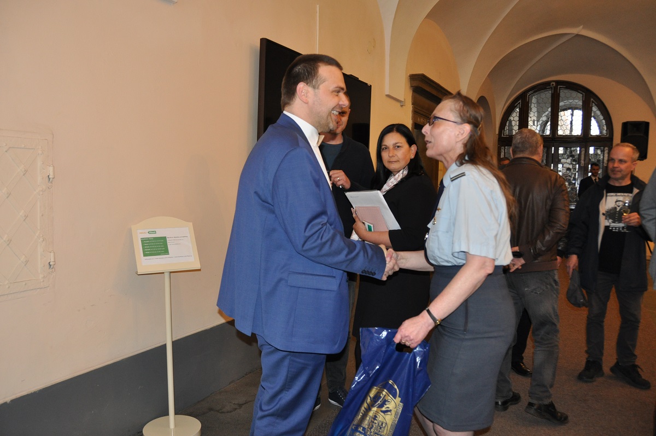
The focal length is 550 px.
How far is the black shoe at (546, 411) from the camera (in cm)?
333.0
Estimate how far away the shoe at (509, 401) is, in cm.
350.0
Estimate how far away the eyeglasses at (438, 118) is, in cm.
192.8
